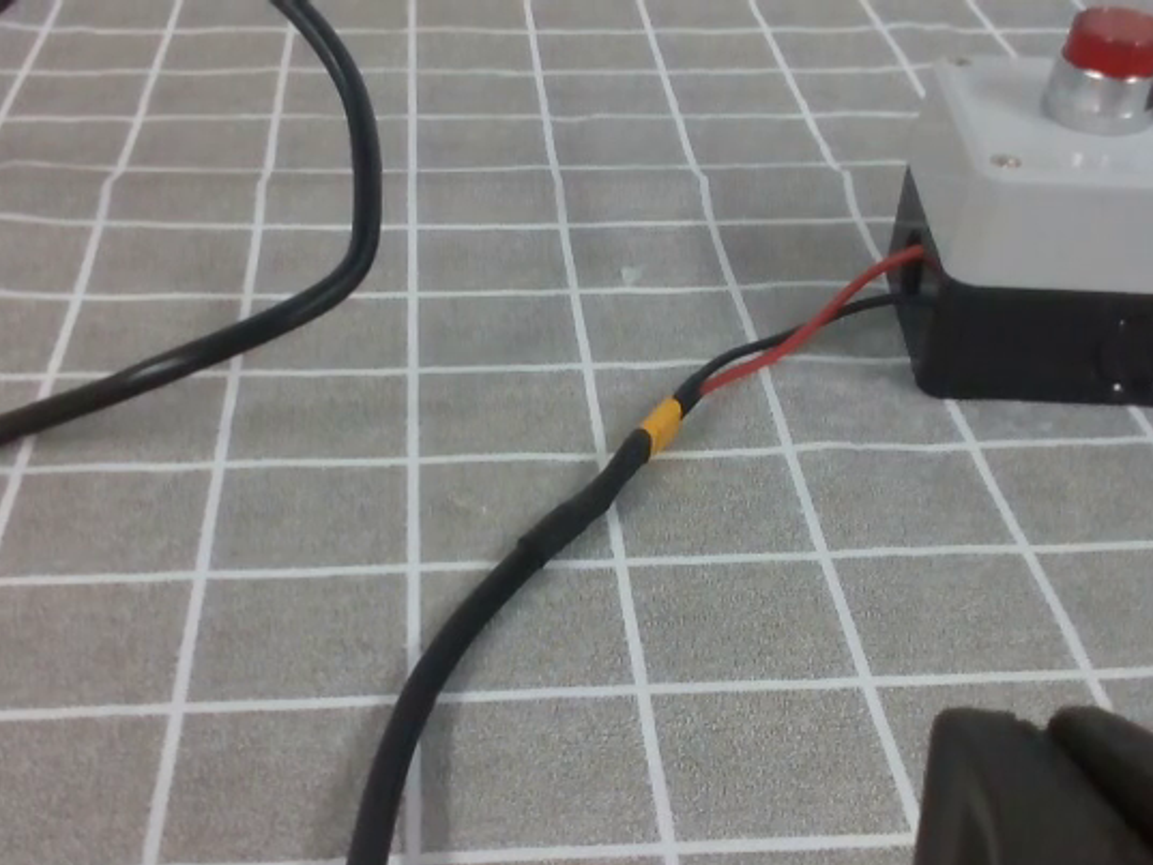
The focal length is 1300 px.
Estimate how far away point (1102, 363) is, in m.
0.345
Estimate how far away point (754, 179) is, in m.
0.446
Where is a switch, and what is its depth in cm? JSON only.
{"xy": [1115, 44], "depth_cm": 31.5}
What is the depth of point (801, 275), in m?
0.400
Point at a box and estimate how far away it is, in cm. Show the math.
Pixel: (1057, 204)
Edges: (1057, 54), (1057, 402)
Size in the image = 402 - 54 = 348 px
Real size ≈ 8.8 cm
Distance from the camera = focal length · real size / size in the image = 1300 · 8.8 / 348 = 32.9 cm
